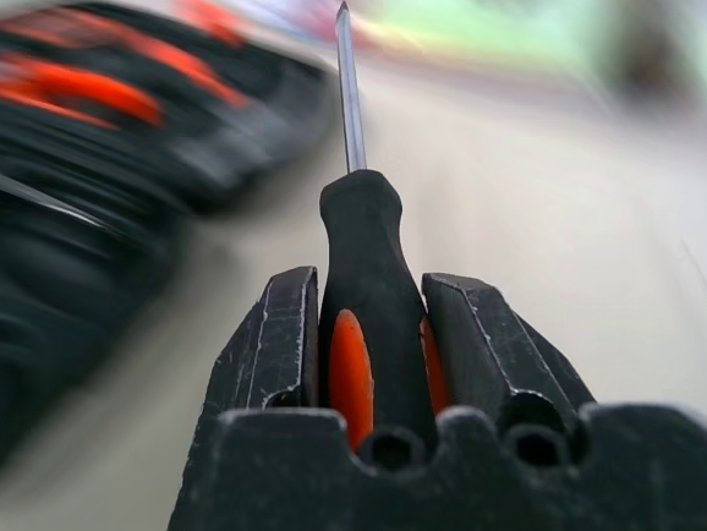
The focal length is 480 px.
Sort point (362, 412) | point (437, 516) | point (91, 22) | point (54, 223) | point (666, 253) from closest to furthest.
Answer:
point (437, 516), point (362, 412), point (54, 223), point (666, 253), point (91, 22)

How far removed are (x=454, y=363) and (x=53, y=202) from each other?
215mm

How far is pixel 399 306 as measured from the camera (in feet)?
0.32

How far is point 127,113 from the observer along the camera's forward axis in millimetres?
266

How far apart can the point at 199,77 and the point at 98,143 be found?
0.09 m

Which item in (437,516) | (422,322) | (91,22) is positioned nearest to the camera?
(437,516)

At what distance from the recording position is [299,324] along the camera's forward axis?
0.243 ft

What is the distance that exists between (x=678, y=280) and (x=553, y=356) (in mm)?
221

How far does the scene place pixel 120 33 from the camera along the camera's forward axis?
0.32m

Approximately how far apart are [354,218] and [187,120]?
7.45 inches

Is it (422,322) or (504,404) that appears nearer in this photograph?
(504,404)

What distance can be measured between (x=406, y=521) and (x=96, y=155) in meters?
0.24

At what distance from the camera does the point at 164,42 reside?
326 millimetres

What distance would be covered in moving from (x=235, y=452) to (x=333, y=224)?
0.07m

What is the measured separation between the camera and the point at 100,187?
226mm

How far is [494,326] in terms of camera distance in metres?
0.07

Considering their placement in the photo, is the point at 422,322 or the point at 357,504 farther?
the point at 422,322

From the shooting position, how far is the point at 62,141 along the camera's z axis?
9.48 inches

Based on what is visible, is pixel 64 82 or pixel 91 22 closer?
pixel 64 82

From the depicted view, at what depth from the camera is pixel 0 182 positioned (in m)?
0.22

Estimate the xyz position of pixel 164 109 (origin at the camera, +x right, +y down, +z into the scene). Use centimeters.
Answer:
(-10.7, -8.9, 27.5)

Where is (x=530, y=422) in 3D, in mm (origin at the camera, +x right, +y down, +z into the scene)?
(23, 20, 63)

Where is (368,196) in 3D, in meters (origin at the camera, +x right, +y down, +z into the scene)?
(0.004, -0.018, 0.127)
